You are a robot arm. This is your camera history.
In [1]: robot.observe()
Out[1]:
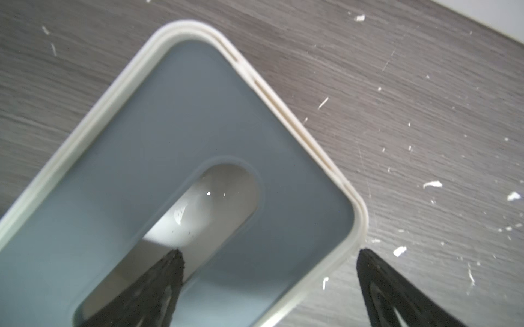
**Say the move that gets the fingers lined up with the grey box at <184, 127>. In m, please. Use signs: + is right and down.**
[-0.032, -0.066]

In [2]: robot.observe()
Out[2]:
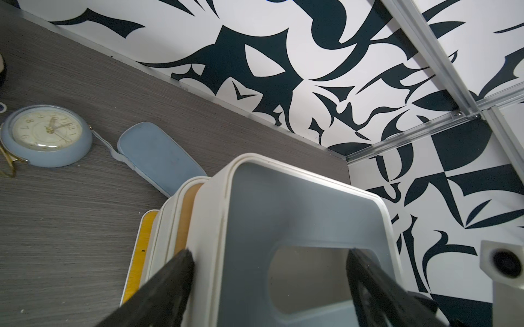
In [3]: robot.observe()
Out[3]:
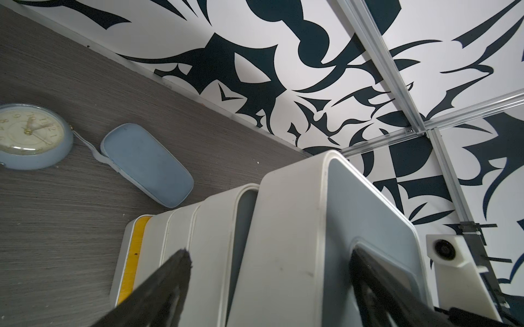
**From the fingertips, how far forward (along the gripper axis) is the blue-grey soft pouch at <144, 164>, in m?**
0.245

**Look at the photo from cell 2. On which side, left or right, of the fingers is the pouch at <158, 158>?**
left

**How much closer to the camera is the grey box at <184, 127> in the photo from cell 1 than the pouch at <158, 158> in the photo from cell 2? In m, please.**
0.277

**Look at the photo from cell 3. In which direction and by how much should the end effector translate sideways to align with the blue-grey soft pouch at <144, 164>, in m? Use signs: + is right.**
-0.234

